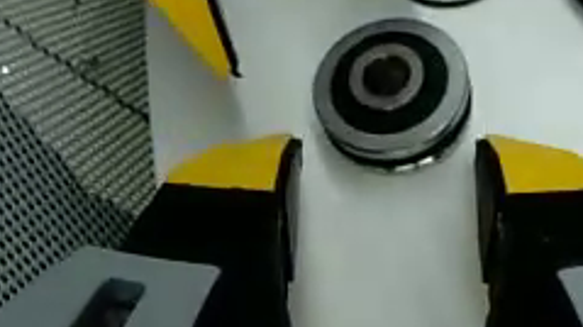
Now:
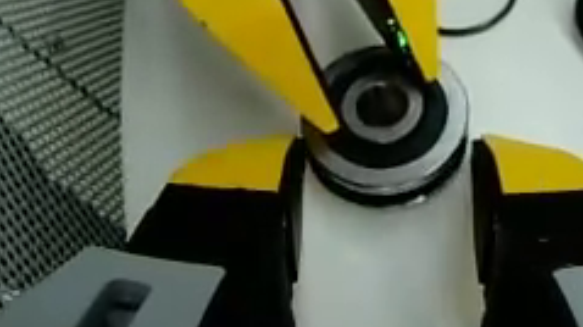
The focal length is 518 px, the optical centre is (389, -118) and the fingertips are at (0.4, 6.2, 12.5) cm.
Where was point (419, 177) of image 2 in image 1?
[424, 139]
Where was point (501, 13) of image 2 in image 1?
out of view
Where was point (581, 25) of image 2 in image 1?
out of view
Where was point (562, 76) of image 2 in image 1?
[556, 36]
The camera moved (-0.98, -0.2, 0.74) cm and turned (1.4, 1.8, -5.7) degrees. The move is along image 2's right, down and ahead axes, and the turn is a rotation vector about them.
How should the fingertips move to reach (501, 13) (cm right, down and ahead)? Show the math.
Match in image 1: out of view, so can't triangulate
Depth ≈ 15.9 cm
Right of the camera ≈ 3.6 cm
Down from the camera ≈ 4.2 cm
From the fingertips = (right, down, depth) − fingertips = (3.6, 4.2, 15.9) − (0.4, 6.2, 12.5) = (3.2, -2.0, 3.4) cm
Between the fingers? no
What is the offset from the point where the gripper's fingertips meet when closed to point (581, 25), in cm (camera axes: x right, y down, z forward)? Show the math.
Match in image 1: out of view, so can't triangulate
Depth ≈ 14.5 cm
Right of the camera ≈ 5.8 cm
Down from the camera ≈ 4.3 cm
From the fingertips = (right, down, depth) − fingertips = (5.8, 4.3, 14.5) − (0.4, 6.2, 12.5) = (5.4, -1.9, 2.0) cm
Between the fingers? no
